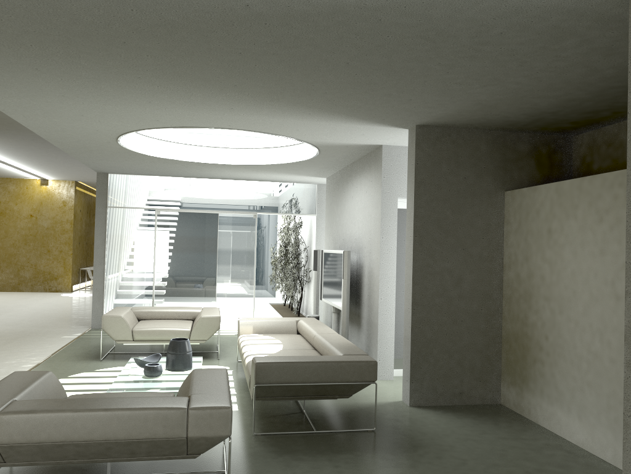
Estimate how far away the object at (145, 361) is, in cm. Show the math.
Opposite edges: (134, 361), (161, 356)
Real size ≈ 28.3 cm
Size in pixels = √((161 − 134)² + (361 − 356)²) = 27 px
Focal length ≈ 550 px
Depth = focal length × real size ÷ size in pixels = 550 × 28.3 ÷ 27 = 576.5 cm
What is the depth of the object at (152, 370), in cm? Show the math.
Opposite edges: (143, 370), (162, 370)
Real size ≈ 18.4 cm
Size in pixels = 162 − 143 = 19 px
Depth = focal length × real size ÷ size in pixels = 550 × 18.4 ÷ 19 = 532.6 cm
